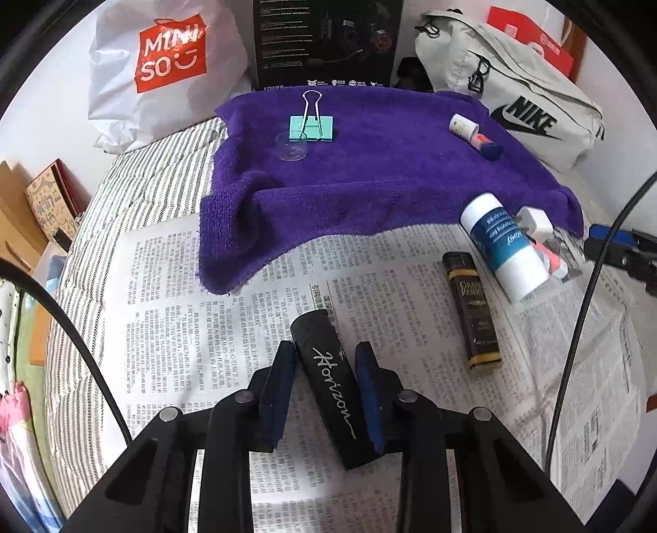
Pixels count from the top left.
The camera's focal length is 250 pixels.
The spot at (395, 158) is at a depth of 0.207 metres.
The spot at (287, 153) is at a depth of 0.203 metres.
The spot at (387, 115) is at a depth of 0.257 metres.
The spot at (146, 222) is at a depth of 0.173 metres.
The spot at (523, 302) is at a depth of 0.144 metres.
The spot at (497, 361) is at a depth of 0.114 metres.
